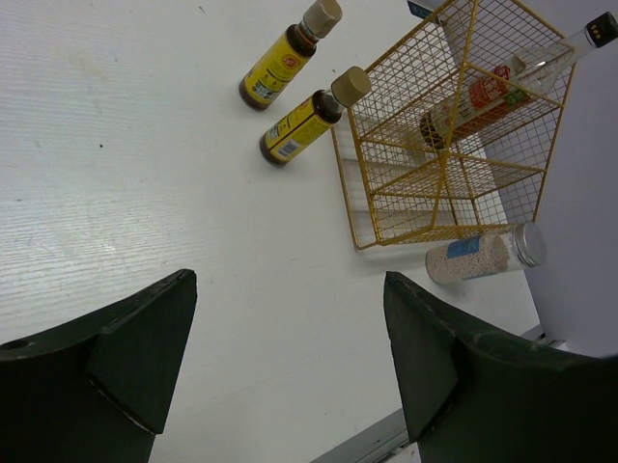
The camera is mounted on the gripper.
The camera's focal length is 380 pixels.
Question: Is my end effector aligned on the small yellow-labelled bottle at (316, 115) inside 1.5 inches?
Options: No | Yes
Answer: No

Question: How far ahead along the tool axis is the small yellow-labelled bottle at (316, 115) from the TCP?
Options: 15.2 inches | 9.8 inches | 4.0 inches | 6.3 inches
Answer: 9.8 inches

